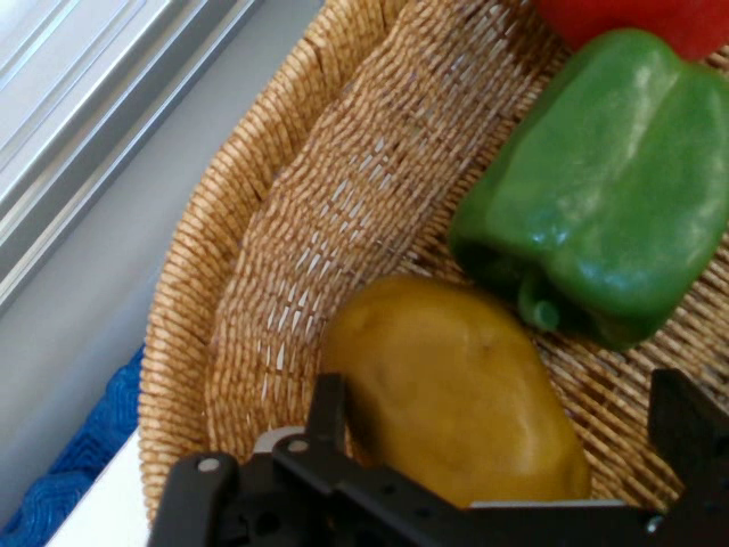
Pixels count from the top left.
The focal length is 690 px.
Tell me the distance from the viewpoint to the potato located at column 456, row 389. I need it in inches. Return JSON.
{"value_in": 7.1}

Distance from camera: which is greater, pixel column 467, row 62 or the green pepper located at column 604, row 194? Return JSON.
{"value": "pixel column 467, row 62"}

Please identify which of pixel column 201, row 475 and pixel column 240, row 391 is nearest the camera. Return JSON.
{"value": "pixel column 201, row 475"}

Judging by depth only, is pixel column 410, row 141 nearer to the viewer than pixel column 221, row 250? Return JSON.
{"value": false}

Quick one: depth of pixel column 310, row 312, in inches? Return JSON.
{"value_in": 9.1}

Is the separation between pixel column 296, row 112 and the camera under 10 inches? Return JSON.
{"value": true}

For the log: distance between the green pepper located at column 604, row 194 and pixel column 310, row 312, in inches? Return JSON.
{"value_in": 4.0}

